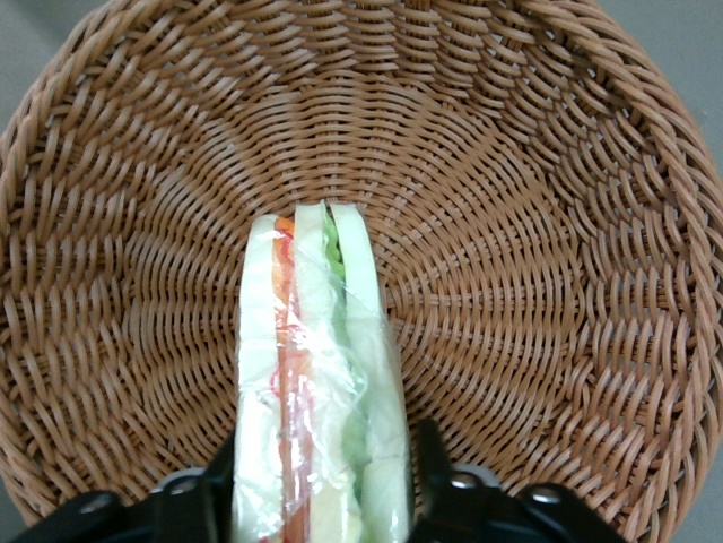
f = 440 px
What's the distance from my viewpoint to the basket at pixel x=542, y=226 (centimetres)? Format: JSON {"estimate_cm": 20.1}
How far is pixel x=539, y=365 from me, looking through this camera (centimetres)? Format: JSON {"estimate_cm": 20.4}
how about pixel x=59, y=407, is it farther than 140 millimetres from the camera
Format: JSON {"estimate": true}
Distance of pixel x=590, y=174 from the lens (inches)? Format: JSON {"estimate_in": 7.3}
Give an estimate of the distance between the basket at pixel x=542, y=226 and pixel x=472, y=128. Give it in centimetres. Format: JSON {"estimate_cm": 5.6}
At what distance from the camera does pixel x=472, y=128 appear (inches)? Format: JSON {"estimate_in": 8.0}
